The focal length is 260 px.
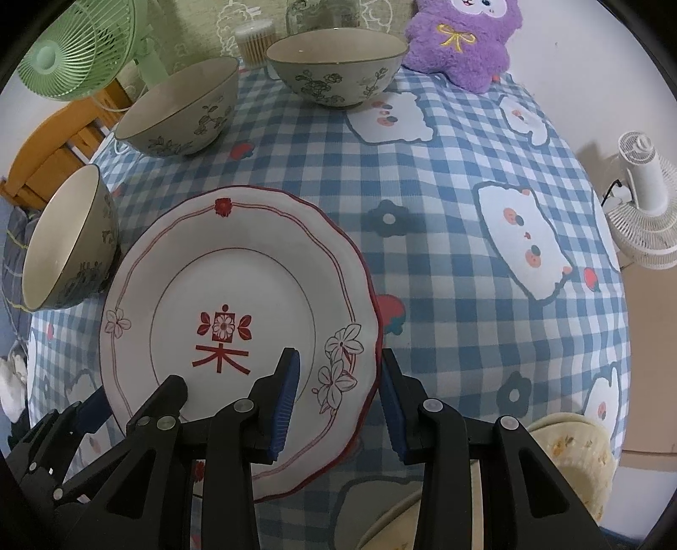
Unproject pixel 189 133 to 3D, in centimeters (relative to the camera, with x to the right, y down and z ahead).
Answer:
(-11.5, -12.3, 15.2)

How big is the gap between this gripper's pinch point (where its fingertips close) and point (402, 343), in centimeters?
3.9

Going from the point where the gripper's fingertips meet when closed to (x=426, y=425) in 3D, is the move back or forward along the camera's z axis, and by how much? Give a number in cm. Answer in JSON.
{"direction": "back", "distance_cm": 5.9}

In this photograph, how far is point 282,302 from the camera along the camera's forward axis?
5.62 inches

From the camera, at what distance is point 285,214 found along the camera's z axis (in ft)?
0.449

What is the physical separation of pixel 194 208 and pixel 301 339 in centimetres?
10.6

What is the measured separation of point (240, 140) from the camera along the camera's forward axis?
202 millimetres

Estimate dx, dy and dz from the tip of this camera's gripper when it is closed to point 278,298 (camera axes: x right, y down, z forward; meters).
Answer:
(-0.034, -0.032, 0.014)

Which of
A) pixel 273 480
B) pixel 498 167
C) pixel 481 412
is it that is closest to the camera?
pixel 273 480

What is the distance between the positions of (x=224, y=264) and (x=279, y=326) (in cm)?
5.4

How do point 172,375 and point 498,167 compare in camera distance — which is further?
point 498,167

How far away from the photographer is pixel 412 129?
194 mm

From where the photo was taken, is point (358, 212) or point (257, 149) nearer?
point (358, 212)

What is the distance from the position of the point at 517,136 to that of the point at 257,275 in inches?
11.53

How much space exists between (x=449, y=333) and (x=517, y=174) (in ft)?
0.552

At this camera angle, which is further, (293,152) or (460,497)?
(293,152)

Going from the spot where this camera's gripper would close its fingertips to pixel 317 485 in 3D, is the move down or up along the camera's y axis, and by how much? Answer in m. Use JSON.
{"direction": "down", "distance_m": 0.075}

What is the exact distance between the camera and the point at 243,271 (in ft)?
0.490

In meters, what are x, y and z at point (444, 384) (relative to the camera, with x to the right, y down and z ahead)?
(0.062, 0.054, 0.132)

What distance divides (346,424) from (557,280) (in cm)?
18.4

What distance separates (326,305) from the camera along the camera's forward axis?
129mm

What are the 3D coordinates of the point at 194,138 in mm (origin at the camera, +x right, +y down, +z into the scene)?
(-115, -123, 162)

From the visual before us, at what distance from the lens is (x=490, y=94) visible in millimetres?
218

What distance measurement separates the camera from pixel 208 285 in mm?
148

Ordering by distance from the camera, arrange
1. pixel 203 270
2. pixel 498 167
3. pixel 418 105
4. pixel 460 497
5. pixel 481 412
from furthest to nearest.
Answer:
pixel 418 105 → pixel 498 167 → pixel 203 270 → pixel 481 412 → pixel 460 497

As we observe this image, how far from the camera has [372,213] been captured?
169mm

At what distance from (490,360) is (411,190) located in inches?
5.01
